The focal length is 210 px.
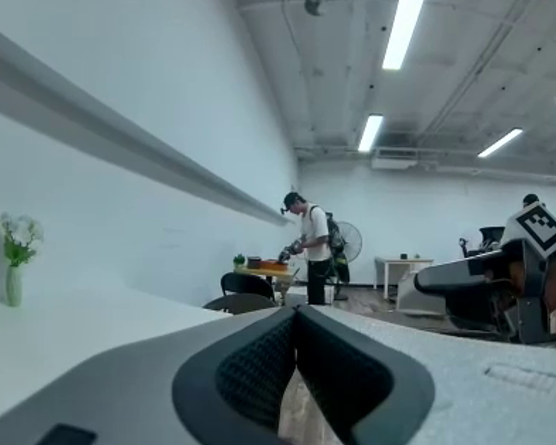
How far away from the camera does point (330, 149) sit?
4585 mm

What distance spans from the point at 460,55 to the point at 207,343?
12.542 feet

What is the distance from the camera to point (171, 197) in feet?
4.269

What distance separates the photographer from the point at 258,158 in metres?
2.374

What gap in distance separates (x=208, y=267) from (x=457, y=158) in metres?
5.843

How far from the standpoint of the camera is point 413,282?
226 millimetres

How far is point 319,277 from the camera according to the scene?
2420 mm

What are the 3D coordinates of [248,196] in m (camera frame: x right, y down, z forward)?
(-0.311, -0.269, 2.197)

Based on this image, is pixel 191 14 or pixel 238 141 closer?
pixel 191 14

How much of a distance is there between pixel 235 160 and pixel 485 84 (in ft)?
13.513

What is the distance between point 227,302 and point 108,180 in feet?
3.574

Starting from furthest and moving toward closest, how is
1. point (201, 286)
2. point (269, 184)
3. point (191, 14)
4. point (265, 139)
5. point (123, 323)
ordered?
point (269, 184)
point (265, 139)
point (201, 286)
point (191, 14)
point (123, 323)

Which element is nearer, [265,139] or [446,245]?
[265,139]

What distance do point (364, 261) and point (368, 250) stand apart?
0.280 m

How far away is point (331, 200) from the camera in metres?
4.929

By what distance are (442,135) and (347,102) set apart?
2.682 meters

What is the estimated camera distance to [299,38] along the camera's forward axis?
2023 millimetres

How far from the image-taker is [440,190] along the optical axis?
4.380 meters

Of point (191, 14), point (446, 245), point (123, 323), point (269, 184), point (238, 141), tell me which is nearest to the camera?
point (123, 323)

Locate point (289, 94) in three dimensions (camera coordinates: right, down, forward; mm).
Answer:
(146, -1947, 2892)

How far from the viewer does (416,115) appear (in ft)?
10.816

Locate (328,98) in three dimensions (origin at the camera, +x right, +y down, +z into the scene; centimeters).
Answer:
(82.6, -205.6, 311.1)
